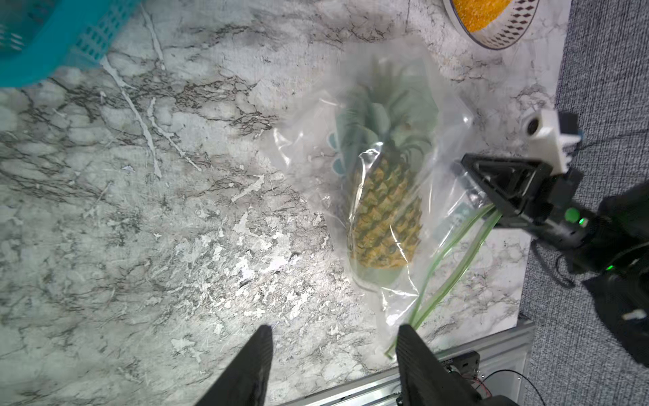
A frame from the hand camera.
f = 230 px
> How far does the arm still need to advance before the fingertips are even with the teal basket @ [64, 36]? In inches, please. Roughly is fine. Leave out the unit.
6
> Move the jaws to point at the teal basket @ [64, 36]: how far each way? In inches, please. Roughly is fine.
left: 8 and up: 5
